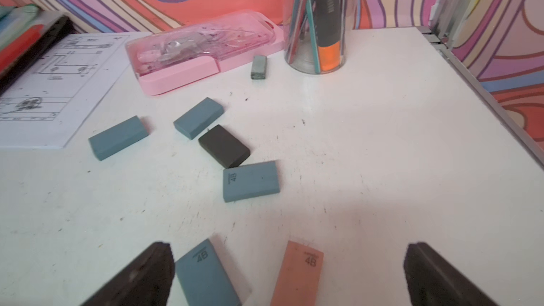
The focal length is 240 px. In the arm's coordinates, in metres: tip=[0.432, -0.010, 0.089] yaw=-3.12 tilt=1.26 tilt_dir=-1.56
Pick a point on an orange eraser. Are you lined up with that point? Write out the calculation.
Orange eraser: at (296, 288)
Spot straight below the gripper: (295, 303)
Offset right in the picture ≈ 0.000 m
Offset up in the picture ≈ 0.008 m
Picture right, in the arm's axes = (cos(yaw), sin(yaw)) = (cos(-3.12), sin(-3.12)) = (-1.000, -0.022)
Picture up, in the arm's axes = (-sin(yaw), cos(yaw)) = (0.022, -1.000)
Move = offset right × picture right + offset up × picture up = 0.000 × (-1.000, -0.022) + 0.008 × (0.022, -1.000) = (0.000, -0.008) m
Goal = tip + move = (0.432, -0.010) + (0.000, -0.008) = (0.432, -0.018) m
Distance to move = √(0.000² + (-0.008)²) = 0.008 m
Lined up (within 0.02 m)? 0.008 < 0.02, so yes
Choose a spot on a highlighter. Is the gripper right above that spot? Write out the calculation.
Highlighter: at (327, 5)
Spot straight below the gripper: (295, 303)
Offset right in the picture ≈ 0.030 m
Offset up in the picture ≈ 0.241 m
Picture right, in the arm's axes = (cos(yaw), sin(yaw)) = (cos(-3.12), sin(-3.12)) = (-1.000, -0.022)
Picture up, in the arm's axes = (-sin(yaw), cos(yaw)) = (0.022, -1.000)
Move = offset right × picture right + offset up × picture up = 0.030 × (-1.000, -0.022) + 0.241 × (0.022, -1.000) = (-0.025, -0.242) m
Goal = tip + move = (0.432, -0.010) + (-0.025, -0.242) = (0.407, -0.252) m
Distance to move = √((-0.025)² + (-0.242)²) = 0.243 m
Lined up (within 0.02 m)? 0.243 ≥ 0.02, so no
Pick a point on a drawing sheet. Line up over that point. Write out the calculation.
Drawing sheet: at (35, 90)
Spot straight below the gripper: (295, 303)
Offset right in the picture ≈ -0.310 m
Offset up in the picture ≈ 0.190 m
Picture right, in the arm's axes = (cos(yaw), sin(yaw)) = (cos(-3.12), sin(-3.12)) = (-1.000, -0.022)
Picture up, in the arm's axes = (-sin(yaw), cos(yaw)) = (0.022, -1.000)
Move = offset right × picture right + offset up × picture up = -0.310 × (-1.000, -0.022) + 0.190 × (0.022, -1.000) = (0.314, -0.183) m
Goal = tip + move = (0.432, -0.010) + (0.314, -0.183) = (0.746, -0.193) m
Distance to move = √(0.314² + (-0.183)²) = 0.363 m
Lined up before the move (within 0.02 m)? 0.363 ≥ 0.02, so no
